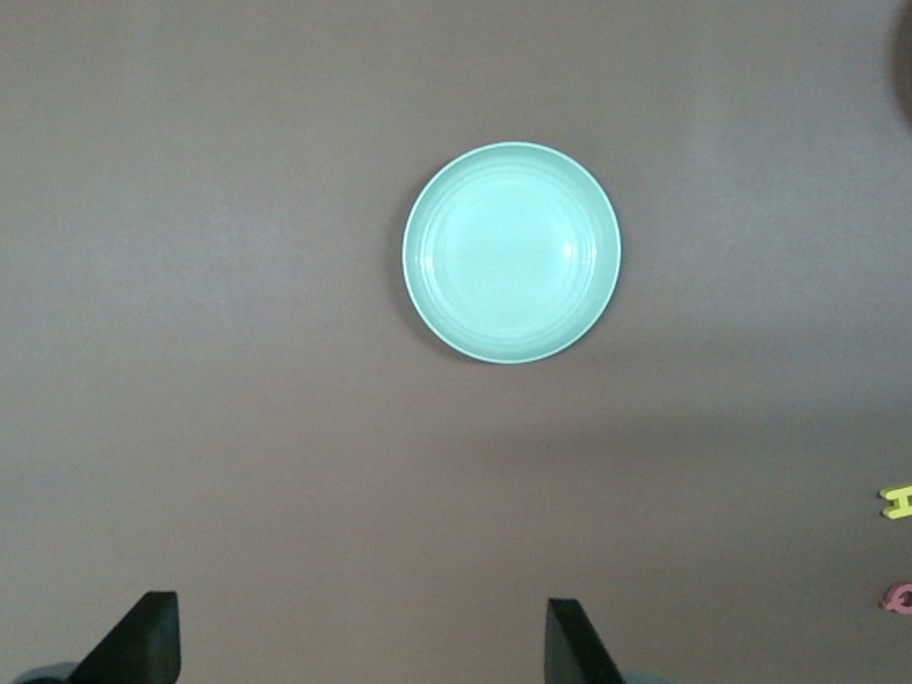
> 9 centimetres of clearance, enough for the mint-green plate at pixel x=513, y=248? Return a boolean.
false
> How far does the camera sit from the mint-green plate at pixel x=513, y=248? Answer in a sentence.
In camera coordinates, the mint-green plate at pixel x=513, y=248 has a depth of 0.588 metres.
